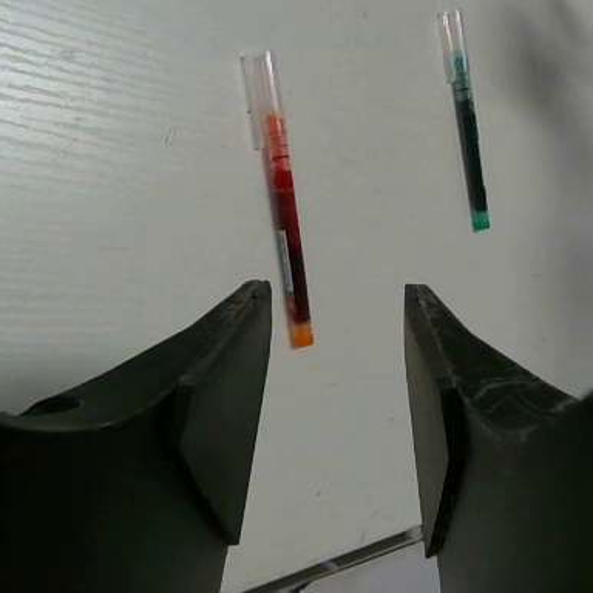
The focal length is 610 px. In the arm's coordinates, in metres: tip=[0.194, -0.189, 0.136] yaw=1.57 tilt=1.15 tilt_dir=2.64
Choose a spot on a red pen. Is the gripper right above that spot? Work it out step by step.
Red pen: pixel (267, 118)
Where the gripper would land: (112, 280)
Error right in the image ≈ 0.069 m
Error up in the image ≈ 0.073 m
Image right, in the arm's axes = (cos(yaw), sin(yaw)) = (cos(1.57), sin(1.57)) = (0.001, 1.000)
Image up, in the arm's axes = (-sin(yaw), cos(yaw)) = (-1.000, 0.001)
Move = error right × image right + error up × image up = 0.069 × (0.001, 1.000) + 0.073 × (-1.000, 0.001) = (-0.073, 0.069) m
Goal = tip + move = (0.194, -0.189) + (-0.073, 0.069) = (0.121, -0.120) m
Distance to move = √((-0.073)² + 0.069²) = 0.100 m
Lined up (within 0.02 m)? 0.100 ≥ 0.02, so no
